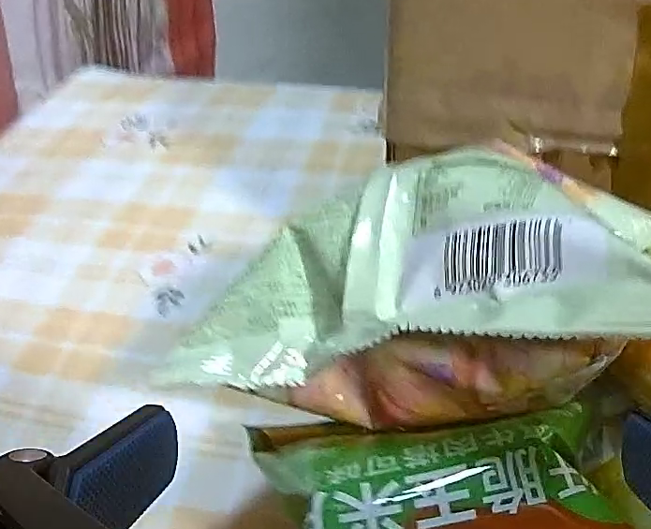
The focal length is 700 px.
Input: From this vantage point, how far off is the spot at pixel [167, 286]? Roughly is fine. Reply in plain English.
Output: I'd estimate 36 cm.
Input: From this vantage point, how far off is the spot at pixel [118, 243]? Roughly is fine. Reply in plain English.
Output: I'd estimate 40 cm.
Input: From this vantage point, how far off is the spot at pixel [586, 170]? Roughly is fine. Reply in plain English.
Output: I'd estimate 28 cm.
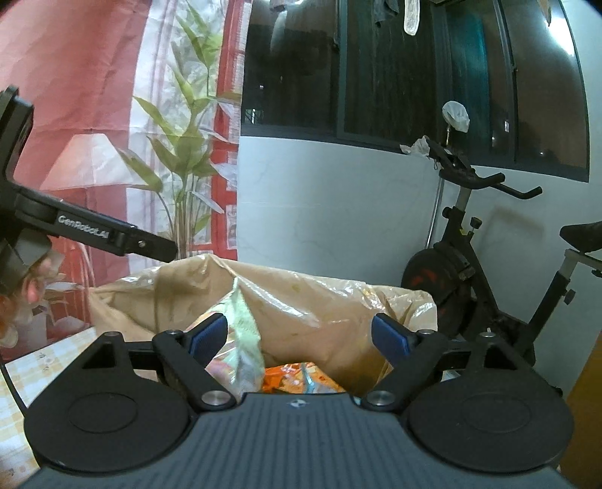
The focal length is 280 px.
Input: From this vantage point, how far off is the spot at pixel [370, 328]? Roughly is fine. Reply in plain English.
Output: I'd estimate 29 cm.
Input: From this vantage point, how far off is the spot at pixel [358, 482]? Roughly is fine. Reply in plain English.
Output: I'd estimate 3 cm.
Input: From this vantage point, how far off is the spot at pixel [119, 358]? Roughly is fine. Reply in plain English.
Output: I'd estimate 7 cm.
